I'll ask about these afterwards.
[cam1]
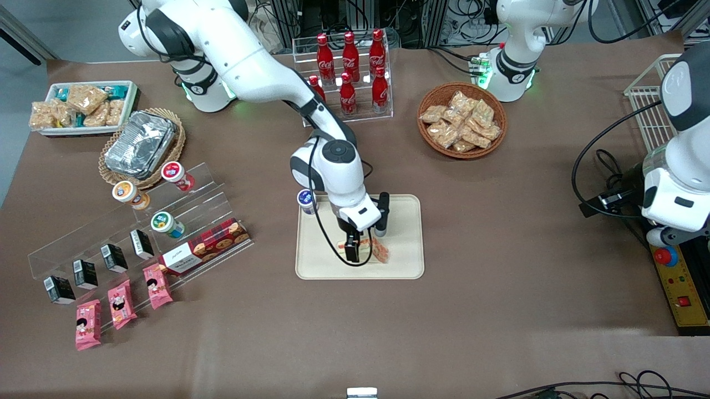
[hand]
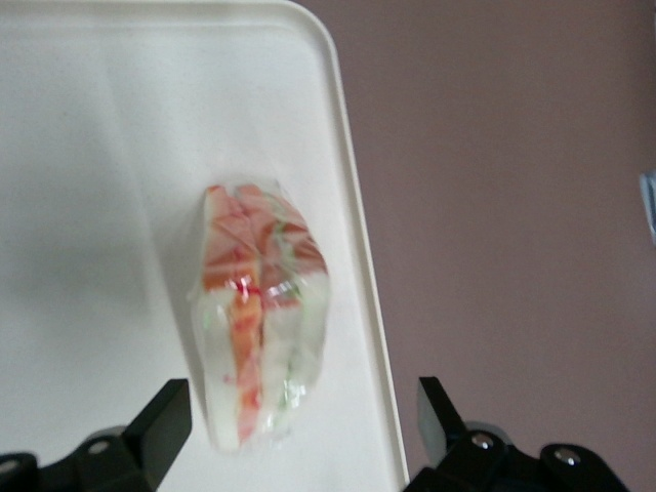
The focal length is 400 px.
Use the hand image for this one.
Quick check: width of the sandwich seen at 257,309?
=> 0.064 m
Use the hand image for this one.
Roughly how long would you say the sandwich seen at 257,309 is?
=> 0.145 m
